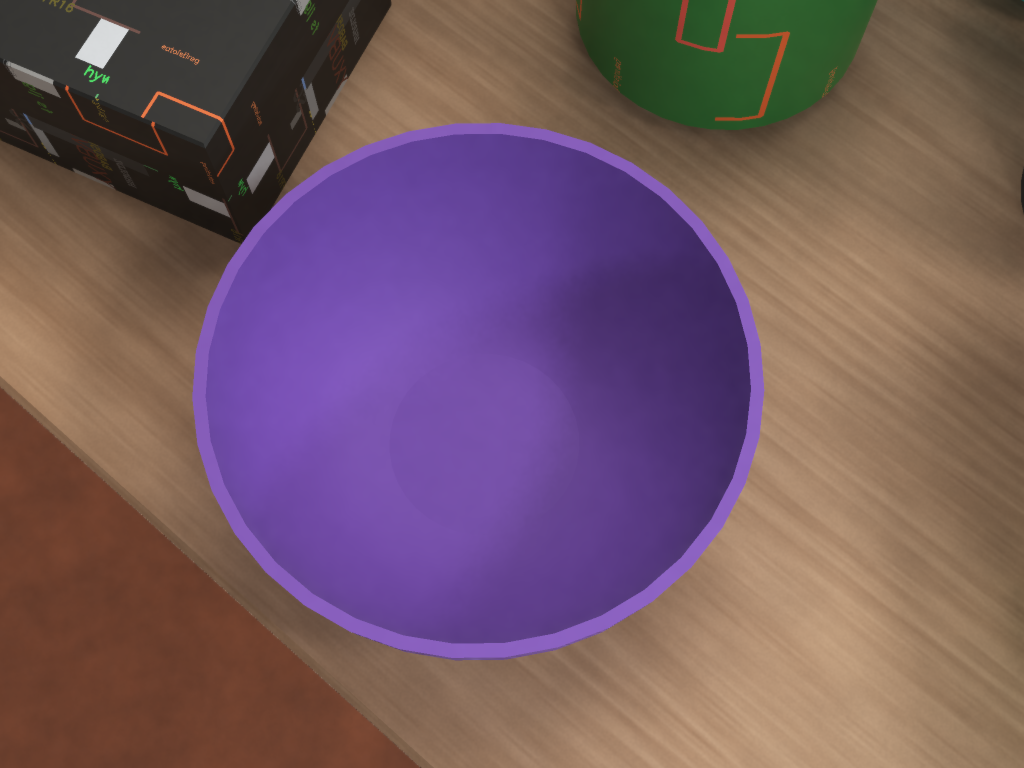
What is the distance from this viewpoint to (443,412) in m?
0.354

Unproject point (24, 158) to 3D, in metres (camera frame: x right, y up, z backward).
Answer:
(-0.143, 0.066, -0.387)

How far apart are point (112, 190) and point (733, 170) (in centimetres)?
18.0

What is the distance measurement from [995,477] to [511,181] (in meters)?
0.150

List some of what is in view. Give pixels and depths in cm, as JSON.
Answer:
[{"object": "bowl", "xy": [478, 391], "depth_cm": 35.6}]

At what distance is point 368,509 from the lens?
34.3 cm

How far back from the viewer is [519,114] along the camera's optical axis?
1.282 ft

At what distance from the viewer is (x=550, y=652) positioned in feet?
1.102

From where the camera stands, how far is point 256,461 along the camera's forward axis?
32.1 centimetres

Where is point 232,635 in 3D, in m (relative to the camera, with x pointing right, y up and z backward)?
(-0.264, -0.237, -1.246)

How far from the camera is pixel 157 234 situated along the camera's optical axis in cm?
37.8

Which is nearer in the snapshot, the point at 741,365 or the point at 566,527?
the point at 741,365

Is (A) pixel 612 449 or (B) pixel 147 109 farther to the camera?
(A) pixel 612 449

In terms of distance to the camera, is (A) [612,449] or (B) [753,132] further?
(B) [753,132]

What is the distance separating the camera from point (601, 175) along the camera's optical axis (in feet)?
1.066

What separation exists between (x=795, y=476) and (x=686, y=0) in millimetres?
126

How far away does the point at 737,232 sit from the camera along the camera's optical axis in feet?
1.236
